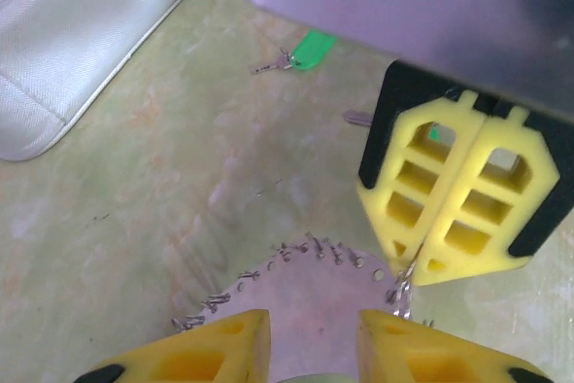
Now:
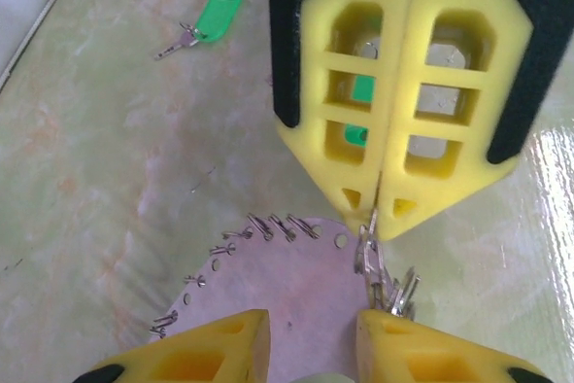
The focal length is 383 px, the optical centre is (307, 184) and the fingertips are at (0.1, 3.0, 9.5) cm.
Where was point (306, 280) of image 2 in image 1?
[343, 298]
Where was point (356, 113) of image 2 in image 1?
[418, 193]
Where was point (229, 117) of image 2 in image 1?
[304, 139]
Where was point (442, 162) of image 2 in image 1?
[473, 244]
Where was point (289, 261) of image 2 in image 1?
[333, 279]
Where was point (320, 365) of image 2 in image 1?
[337, 367]
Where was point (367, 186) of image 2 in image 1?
[412, 244]
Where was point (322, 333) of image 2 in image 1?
[346, 343]
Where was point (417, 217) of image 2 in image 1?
[444, 276]
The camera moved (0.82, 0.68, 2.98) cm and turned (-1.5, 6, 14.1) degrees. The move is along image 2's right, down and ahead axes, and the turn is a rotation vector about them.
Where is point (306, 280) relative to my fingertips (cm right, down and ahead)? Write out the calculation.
Same point in image 1: (343, 298)
Lens distortion: small
Without the rotation = (343, 298) rotated by (1.5, -6, -14.1) degrees = (328, 279)
Parallax in x = 328 - 306 = 22 px
Pixels from centre = 328 - 307 = 21 px
Depth = (focal length × move right - pixels from centre × move ahead) / parallax = (383 × 0.82 - 21 × 2.98) / 22 = (314.06 - 62.58) / 22 = 251.48 / 22 = 11.4 cm
Right of the camera = (x - centre x) × depth / focal length = (306 - 307) × 11.4 / 383 = 0.0 cm
Down from the camera = (y - centre y) × depth / focal length = (280 - 184) × 11.4 / 383 = 2.9 cm
Offset = (right, down, depth) - fingertips = (0.0, 2.9, 11.4) - (0.1, 3.0, 9.5) = (-0.1, -0.1, 1.9) cm
Is that point where the fingertips would close? no
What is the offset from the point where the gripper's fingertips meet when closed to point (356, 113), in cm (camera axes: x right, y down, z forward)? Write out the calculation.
Same point in image 1: (418, 193)
Lens distortion: small
Without the rotation = (418, 193) rotated by (1.5, -6, -14.1) degrees = (374, 161)
Parallax in y = 161 - 113 = 48 px
Pixels from centre = 161 - 184 = -23 px
Depth = (focal length × move down - pixels from centre × move ahead) / parallax = (383 × 0.68 - (-23) × 2.98) / 48 = (260.44 - (-68.54)) / 48 = 328.98 / 48 = 6.9 cm
Right of the camera = (x - centre x) × depth / focal length = (356 - 307) × 6.9 / 383 = 0.9 cm
Down from the camera = (y - centre y) × depth / focal length = (113 - 184) × 6.9 / 383 = -1.3 cm
Offset = (right, down, depth) - fingertips = (0.9, -1.3, 6.9) - (0.1, 3.0, 9.5) = (0.8, -4.3, -2.6) cm
Is that point where the fingertips would close? no
